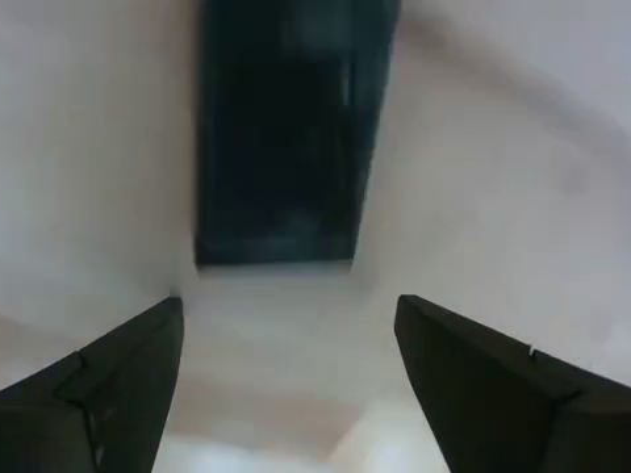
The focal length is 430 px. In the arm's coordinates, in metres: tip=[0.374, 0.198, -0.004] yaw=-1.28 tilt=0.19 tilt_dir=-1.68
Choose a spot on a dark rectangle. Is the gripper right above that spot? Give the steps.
Dark rectangle: at (285, 132)
Going straight down, the gripper lands at: (291, 304)
Offset right in the image ≈ -0.004 m
Offset up in the image ≈ 0.047 m
Image right, in the arm's axes = (cos(yaw), sin(yaw)) = (cos(-1.28), sin(-1.28)) = (0.287, -0.958)
Image up, in the arm's axes = (-sin(yaw), cos(yaw)) = (0.958, 0.287)
Move = offset right × image right + offset up × image up = -0.004 × (0.287, -0.958) + 0.047 × (0.958, 0.287) = (0.044, 0.017) m
Goal = tip + move = (0.374, 0.198) + (0.044, 0.017) = (0.418, 0.215) m
Distance to move = √(0.044² + 0.017²) = 0.047 m
Lined up (within 0.02 m)? 0.047 ≥ 0.02, so no
